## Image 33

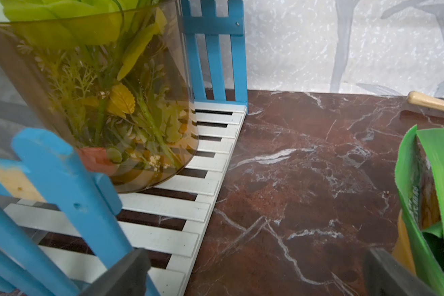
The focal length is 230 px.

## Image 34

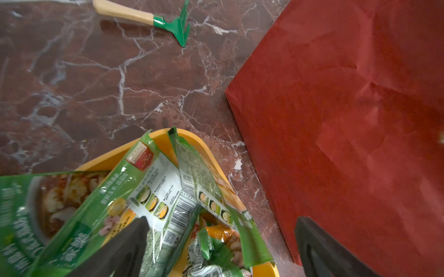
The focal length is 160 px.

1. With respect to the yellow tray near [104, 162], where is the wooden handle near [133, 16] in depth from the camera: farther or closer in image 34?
farther
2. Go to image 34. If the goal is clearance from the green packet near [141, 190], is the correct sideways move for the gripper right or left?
right
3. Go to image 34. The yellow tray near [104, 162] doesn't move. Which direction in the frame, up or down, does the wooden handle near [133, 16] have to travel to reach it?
down
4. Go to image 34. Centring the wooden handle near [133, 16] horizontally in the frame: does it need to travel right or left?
right
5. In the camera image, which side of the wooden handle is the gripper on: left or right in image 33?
left
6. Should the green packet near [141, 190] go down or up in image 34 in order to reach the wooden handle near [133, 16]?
up
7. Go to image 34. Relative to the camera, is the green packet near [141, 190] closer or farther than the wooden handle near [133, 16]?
closer
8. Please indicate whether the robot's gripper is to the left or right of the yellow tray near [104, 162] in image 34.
right
